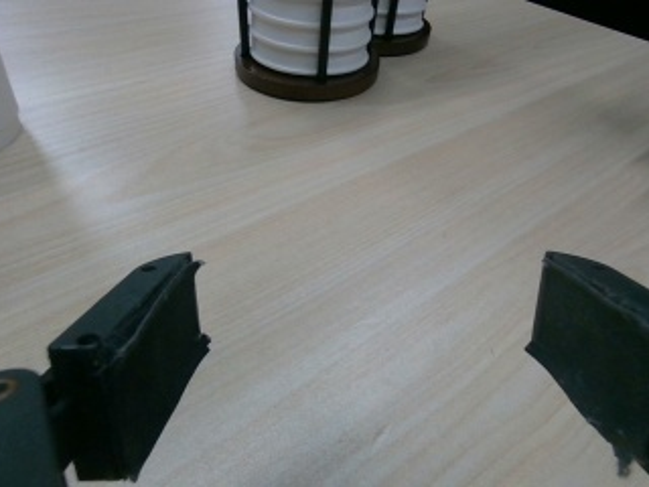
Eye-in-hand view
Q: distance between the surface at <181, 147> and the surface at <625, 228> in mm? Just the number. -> 243
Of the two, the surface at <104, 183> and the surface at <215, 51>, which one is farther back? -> surface at <215, 51>
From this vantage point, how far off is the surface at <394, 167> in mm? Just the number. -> 249
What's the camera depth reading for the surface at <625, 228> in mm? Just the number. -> 222
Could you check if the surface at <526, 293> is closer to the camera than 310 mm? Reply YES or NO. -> YES
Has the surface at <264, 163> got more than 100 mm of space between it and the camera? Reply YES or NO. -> YES
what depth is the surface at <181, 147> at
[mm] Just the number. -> 252
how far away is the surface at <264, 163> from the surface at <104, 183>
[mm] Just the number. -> 82
